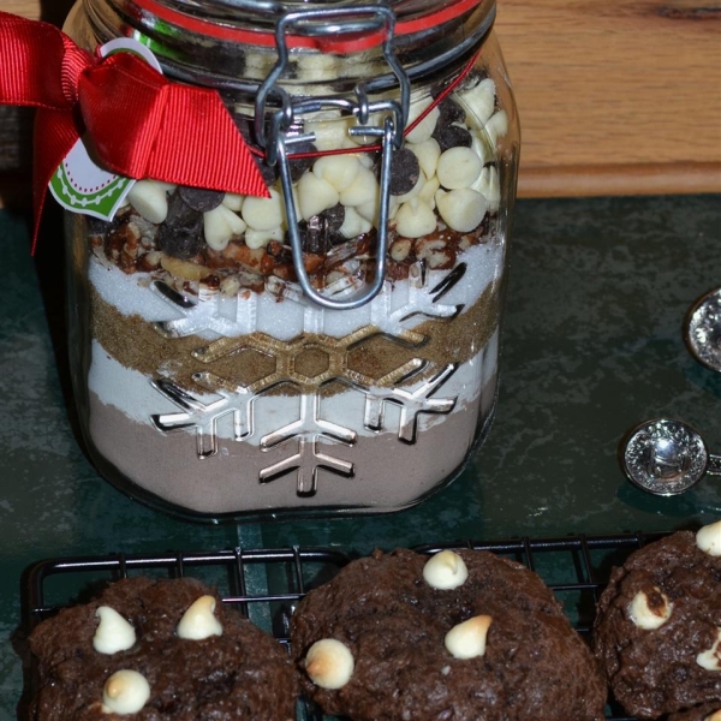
Prompt: Would the white chocolate chip at [329, 663] go between two walls 2.2 cm apart?
[A] No
[B] Yes
Response: [B] Yes

Prompt: Tell me if the layered cookie mix at [286, 355] would slide into a 20 cm opening without touching the sides.
[A] No
[B] Yes
Response: [B] Yes

Prompt: The gift tag at [81, 162]: how long?
[A] 2 cm
[B] 4 cm
Response: [B] 4 cm

Prompt: Which is more close to camera, the wire cooling rack at [310, 567] or the white chocolate chip at [329, 663]?
[A] the wire cooling rack
[B] the white chocolate chip
Response: [B] the white chocolate chip

Prompt: Estimate the distance from the camera to the layered cookie mix at [286, 355].
[A] 54 cm
[B] 6 cm
[C] 13 cm
[D] 26 cm
Response: [A] 54 cm

